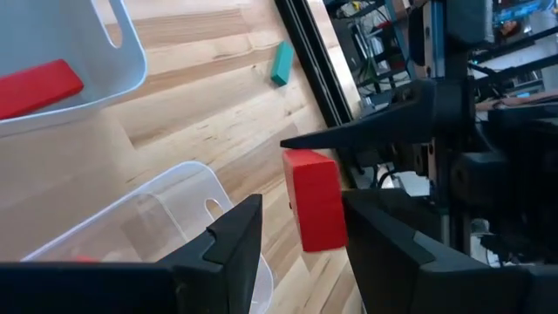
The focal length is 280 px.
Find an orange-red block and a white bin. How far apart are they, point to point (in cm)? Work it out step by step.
Orange-red block: pixel (44, 84), depth ≈ 20.1 cm
White bin: pixel (53, 30), depth ≈ 22.3 cm
Difference in the image plane ≈ 5.0 cm
Depth difference = 22.3 − 20.1 = 2.2 cm
Total distance = √(difference in the image plane² + depth difference²) = √(5.0² + 2.2²) = 5.5 cm
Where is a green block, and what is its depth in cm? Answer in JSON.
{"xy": [285, 52], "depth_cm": 44.4}
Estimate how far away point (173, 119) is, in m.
0.291
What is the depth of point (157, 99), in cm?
28.2
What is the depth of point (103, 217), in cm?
22.8
